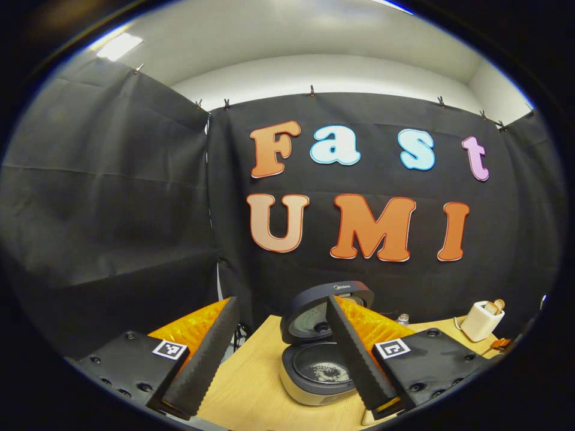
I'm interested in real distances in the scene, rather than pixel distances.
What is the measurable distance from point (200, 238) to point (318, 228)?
23.84 inches

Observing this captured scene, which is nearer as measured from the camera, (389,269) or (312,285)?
(389,269)

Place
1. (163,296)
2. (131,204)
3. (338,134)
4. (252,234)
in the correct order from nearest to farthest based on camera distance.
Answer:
(131,204), (163,296), (338,134), (252,234)

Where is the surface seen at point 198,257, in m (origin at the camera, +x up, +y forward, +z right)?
(-0.240, 0.877, -0.450)

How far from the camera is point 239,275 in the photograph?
102.2 centimetres

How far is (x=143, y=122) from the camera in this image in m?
0.578

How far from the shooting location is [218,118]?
103.2 cm

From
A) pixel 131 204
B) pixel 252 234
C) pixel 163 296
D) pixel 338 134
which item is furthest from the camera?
pixel 252 234

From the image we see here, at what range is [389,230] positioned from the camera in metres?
0.713

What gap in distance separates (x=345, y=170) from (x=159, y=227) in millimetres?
852

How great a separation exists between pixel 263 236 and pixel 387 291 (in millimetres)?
663

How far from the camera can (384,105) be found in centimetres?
72.6

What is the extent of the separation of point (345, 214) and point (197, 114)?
3.575ft

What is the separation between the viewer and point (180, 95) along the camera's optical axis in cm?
77.9

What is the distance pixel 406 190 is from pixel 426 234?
234 millimetres

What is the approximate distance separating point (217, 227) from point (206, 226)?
62mm

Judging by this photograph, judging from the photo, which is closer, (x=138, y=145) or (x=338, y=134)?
(x=138, y=145)

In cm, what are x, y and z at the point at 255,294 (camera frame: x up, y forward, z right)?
(-52.9, 102.4, -18.4)

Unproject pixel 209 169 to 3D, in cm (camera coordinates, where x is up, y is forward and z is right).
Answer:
(31.0, 102.1, -45.3)

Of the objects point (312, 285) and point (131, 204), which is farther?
point (312, 285)

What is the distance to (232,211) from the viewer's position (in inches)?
39.73

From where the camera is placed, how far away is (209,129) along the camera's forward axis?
3.410 feet

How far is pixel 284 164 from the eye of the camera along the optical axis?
0.890 meters
